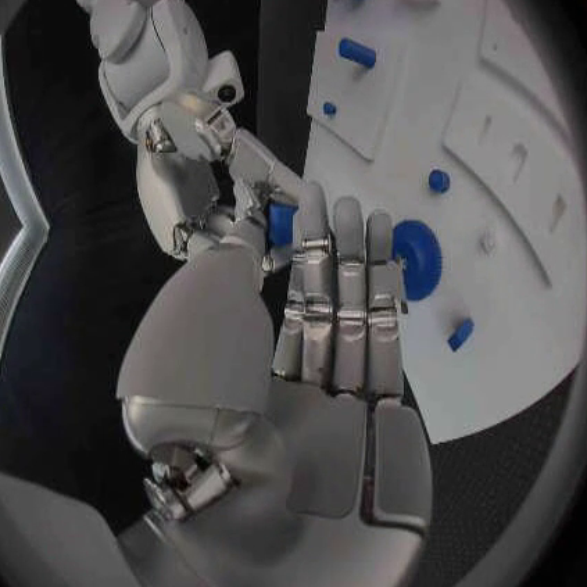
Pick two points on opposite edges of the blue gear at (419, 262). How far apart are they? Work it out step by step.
Real span ~ 5.5 cm
Edge pixels: (407, 220), (429, 293)
Span in pixels = sqrt((429 - 407)**2 + (293 - 220)**2) = 76 px
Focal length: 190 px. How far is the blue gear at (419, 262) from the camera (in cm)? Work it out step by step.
Distance = focal length * real span / span in pixels = 190 * 5.5 / 76 = 13.8 cm
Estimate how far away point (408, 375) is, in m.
0.167
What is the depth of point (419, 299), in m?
0.139
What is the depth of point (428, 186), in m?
0.121
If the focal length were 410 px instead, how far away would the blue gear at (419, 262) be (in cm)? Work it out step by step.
Distance = focal length * real span / span in pixels = 410 * 5.5 / 76 = 29.7 cm
